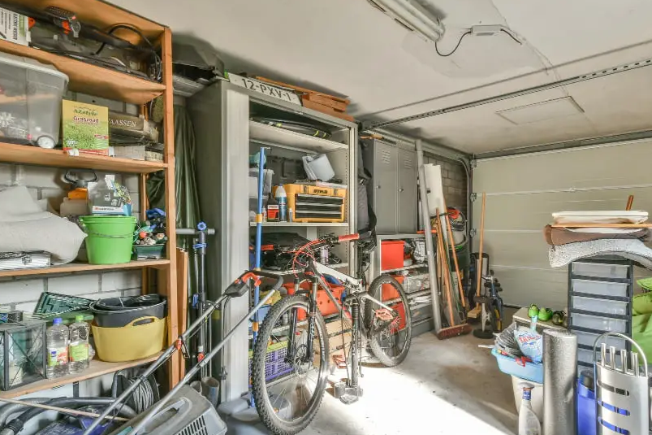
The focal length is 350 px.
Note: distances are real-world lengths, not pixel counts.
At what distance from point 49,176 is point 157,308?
894 mm

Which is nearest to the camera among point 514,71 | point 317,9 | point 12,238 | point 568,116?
point 12,238

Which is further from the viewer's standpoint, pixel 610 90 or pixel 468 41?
pixel 610 90

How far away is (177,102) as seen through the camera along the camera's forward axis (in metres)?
2.45

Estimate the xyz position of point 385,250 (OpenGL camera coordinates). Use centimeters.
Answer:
(59, -33, -339)

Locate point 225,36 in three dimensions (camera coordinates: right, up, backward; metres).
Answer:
(-0.57, 1.04, -2.10)

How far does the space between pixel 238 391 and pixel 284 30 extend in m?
2.14

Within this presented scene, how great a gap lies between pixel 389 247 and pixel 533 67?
6.15ft

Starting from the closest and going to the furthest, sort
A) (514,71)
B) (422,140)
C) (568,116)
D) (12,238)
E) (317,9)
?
1. (12,238)
2. (317,9)
3. (514,71)
4. (568,116)
5. (422,140)

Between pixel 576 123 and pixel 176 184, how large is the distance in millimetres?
3894

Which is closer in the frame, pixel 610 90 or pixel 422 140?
pixel 610 90

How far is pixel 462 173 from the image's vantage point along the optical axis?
523 centimetres

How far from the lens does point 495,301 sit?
3705mm

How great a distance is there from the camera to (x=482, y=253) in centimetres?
477

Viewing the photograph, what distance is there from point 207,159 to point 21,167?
898mm

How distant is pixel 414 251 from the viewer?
151 inches

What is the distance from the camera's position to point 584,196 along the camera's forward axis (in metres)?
4.17

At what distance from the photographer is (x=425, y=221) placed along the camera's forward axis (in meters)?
3.85

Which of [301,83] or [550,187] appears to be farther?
[550,187]

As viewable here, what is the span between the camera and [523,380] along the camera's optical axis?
1.92 meters

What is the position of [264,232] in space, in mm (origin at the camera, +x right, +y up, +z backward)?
(-494, -131, -2862)

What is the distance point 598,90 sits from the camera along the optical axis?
8.86 ft

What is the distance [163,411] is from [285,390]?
0.88 metres
